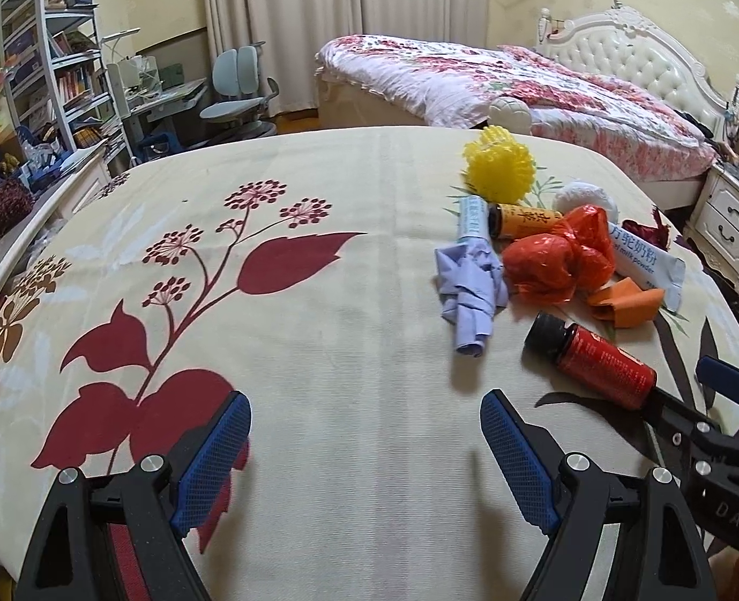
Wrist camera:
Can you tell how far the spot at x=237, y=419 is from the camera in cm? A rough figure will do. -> It's about 10 cm away.
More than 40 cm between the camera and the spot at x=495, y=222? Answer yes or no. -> no
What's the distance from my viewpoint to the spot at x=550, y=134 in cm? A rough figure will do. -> The spot at x=550, y=134 sits about 61 cm away.
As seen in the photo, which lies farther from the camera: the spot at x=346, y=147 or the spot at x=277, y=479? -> The spot at x=346, y=147 sits farther back.
